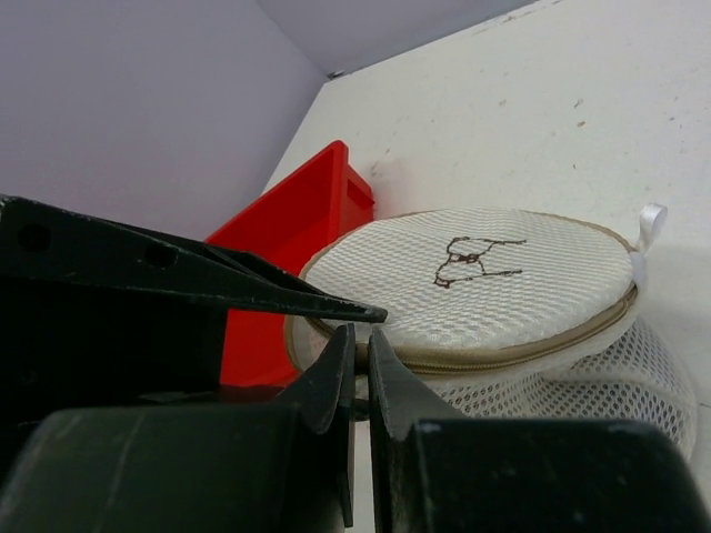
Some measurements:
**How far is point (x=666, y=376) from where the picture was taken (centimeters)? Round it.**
About 23 cm.

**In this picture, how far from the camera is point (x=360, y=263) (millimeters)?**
About 213 mm.

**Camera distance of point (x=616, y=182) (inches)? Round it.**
About 13 in.

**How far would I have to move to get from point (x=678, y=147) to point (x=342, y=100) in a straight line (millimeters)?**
About 560 mm.

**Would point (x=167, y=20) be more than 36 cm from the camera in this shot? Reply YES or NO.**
YES.

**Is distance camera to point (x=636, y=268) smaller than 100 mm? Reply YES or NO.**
NO.

